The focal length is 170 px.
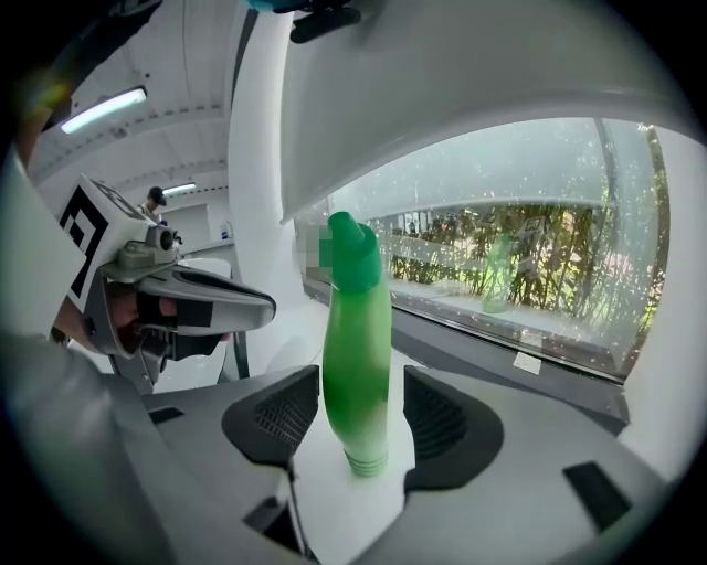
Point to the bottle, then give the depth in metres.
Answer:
(357, 354), 0.098 metres

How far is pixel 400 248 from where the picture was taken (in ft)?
1.557

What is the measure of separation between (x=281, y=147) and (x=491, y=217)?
651mm

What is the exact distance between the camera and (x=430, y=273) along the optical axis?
0.413 meters

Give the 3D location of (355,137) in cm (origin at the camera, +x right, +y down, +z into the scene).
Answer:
(0.1, -19.3, 18.0)

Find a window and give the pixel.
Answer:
(519, 255)

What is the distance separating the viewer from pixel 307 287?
715 mm

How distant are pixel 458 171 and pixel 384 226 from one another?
259mm

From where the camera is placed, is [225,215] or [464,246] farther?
[225,215]

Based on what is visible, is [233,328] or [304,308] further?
[304,308]

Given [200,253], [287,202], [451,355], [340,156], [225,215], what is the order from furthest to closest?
[225,215] → [200,253] → [287,202] → [451,355] → [340,156]

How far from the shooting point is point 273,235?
1.829 feet

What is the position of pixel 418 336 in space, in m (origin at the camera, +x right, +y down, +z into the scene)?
(0.134, 0.113, 0.333)

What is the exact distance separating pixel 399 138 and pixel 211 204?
23.872ft

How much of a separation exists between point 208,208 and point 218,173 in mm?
1900

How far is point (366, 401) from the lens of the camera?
0.099 metres

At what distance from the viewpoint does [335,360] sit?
3.96 inches

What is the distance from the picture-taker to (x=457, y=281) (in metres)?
0.350

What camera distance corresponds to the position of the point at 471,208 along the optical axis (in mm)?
287
